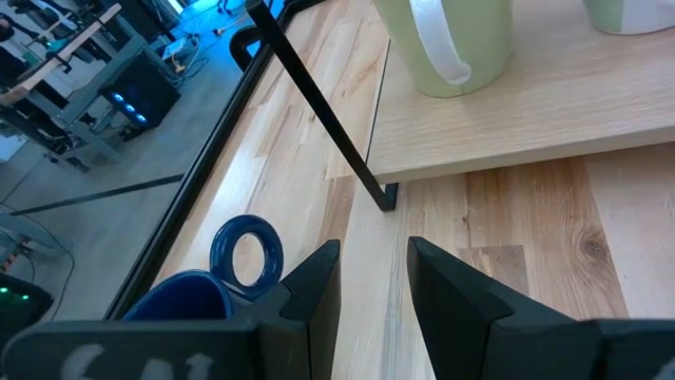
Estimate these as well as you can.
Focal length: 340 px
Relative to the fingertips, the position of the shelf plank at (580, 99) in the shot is higher.
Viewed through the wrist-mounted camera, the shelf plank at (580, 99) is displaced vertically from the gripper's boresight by 3.8 centimeters up.
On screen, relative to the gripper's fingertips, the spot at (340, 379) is lower.
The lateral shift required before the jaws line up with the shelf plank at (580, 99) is 13.8 centimeters right.
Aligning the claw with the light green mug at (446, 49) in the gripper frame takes 4.8 centimeters right and 6.6 centimeters up.
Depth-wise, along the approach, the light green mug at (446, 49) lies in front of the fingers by 10.7 centimeters.
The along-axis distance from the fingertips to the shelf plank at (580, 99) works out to 12.1 centimeters.
